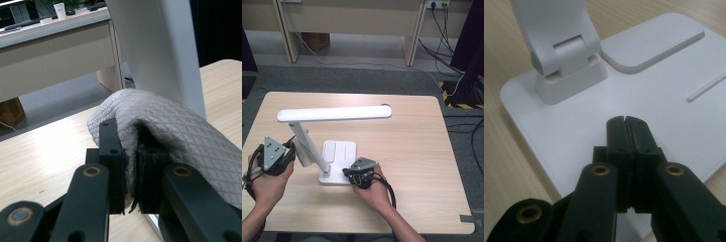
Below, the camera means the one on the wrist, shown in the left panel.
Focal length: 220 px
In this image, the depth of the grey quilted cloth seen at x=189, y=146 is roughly 8.2 cm.
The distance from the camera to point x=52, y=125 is 50.9 cm.
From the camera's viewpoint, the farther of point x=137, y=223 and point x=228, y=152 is point x=137, y=223.
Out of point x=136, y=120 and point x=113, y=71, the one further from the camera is point x=113, y=71.
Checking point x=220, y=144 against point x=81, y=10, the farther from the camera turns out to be point x=81, y=10.
